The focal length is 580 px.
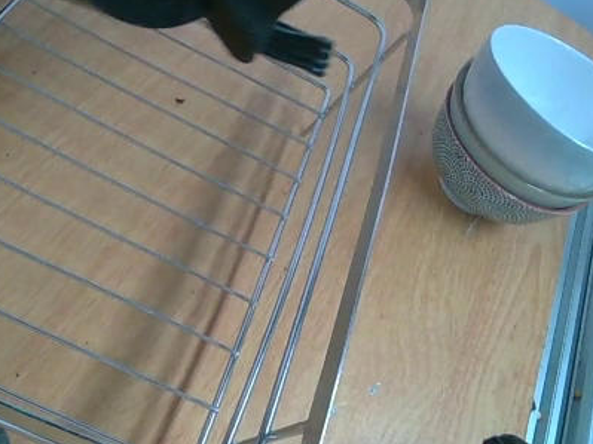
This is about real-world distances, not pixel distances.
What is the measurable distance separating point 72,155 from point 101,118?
0.035m

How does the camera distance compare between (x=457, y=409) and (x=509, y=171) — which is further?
(x=509, y=171)

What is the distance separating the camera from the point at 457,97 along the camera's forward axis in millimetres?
383

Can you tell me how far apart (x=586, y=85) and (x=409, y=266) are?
0.563 ft

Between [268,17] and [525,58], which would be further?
[525,58]

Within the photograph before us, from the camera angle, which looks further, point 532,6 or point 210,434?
point 532,6

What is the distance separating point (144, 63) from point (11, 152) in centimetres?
11.5

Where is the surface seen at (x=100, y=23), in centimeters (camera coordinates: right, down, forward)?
(-13.1, -13.3, 38.5)

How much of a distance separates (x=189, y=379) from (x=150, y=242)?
0.258 feet

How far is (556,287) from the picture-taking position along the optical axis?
431 millimetres

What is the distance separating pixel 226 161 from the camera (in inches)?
14.37

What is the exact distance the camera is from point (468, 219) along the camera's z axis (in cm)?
43.1

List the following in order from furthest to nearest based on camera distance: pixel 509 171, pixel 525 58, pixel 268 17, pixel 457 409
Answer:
pixel 525 58 > pixel 509 171 > pixel 457 409 > pixel 268 17

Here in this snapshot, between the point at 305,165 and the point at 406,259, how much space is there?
0.294 feet

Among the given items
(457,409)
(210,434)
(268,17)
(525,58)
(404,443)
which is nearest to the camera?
(268,17)

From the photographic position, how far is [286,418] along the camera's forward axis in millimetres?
290

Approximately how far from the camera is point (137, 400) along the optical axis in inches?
10.34

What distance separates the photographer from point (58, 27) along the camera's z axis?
0.369 metres

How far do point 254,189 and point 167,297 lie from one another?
0.097 m

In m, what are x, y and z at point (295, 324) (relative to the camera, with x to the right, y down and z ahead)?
(-0.001, 0.054, 0.306)

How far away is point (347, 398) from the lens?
0.310 metres

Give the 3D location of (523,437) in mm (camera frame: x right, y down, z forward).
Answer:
(133, 127, 346)

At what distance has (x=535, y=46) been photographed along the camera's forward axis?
40.2 cm
